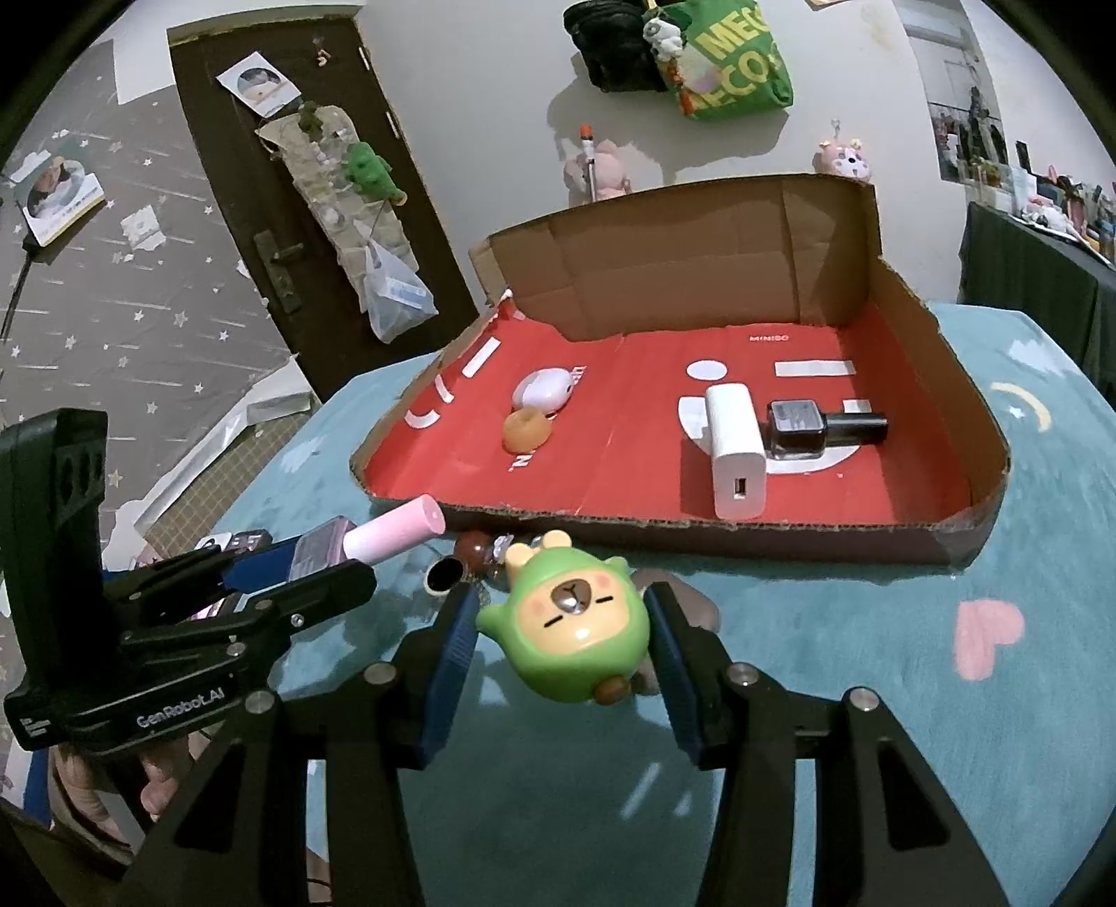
**Question:** If this photo were converted to a disparity image with closer points shown lighter, which would be darker, the green bear-faced toy @ (x=571, y=628) or the white charger block @ (x=738, y=455)?
[A] the white charger block
[B] the green bear-faced toy
**Answer:** A

**Question:** If the items were listed from top to bottom as they appear in the image, would the green bear-faced toy @ (x=571, y=628) come before the white charger block @ (x=738, y=455)?
[A] no
[B] yes
**Answer:** A

**Question:** By the rule that equal-sized things look smaller with distance, which of two equal-sized objects at these positions would seem smallest, the white charger block @ (x=738, y=455) or the green bear-faced toy @ (x=571, y=628)?
[A] the white charger block
[B] the green bear-faced toy
**Answer:** A

**Question:** If y grows downward from the top of the photo, does the white charger block @ (x=738, y=455) have a bigger y than the green bear-faced toy @ (x=571, y=628)?
[A] yes
[B] no
**Answer:** B

